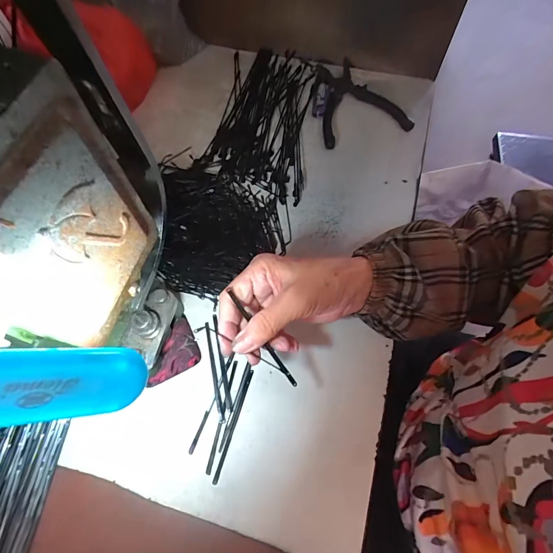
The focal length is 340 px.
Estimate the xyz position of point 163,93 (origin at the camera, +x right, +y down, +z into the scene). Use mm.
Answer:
(-169, -274, 509)

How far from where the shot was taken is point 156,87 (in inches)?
20.03

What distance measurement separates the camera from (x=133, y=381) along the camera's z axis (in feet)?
0.465

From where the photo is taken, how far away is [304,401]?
0.323 m

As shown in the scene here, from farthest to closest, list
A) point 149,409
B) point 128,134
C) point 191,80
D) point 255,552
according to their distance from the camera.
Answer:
point 191,80 → point 149,409 → point 255,552 → point 128,134

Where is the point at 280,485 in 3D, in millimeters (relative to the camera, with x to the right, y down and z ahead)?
(4, 183, 297)

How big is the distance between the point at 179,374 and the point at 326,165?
12.57 inches

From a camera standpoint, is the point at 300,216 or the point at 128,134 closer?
the point at 128,134

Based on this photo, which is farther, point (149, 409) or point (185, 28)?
point (185, 28)

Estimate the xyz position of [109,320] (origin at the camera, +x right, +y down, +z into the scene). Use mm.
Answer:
(-100, 26, 204)

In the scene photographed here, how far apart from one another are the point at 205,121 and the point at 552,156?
156.5 cm

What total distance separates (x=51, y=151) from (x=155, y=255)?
150mm

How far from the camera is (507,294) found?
32.4 cm

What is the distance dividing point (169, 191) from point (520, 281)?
0.392 m

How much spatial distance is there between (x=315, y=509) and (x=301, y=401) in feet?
0.285

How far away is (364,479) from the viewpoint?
0.967 ft

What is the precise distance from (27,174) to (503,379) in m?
0.321

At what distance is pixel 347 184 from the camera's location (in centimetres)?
44.0

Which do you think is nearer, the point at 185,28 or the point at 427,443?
the point at 427,443

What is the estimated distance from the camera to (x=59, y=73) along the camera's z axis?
13.4 cm

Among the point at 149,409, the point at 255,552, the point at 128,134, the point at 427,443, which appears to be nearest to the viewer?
the point at 128,134

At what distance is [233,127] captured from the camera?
49.2cm

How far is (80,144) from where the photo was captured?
0.147m
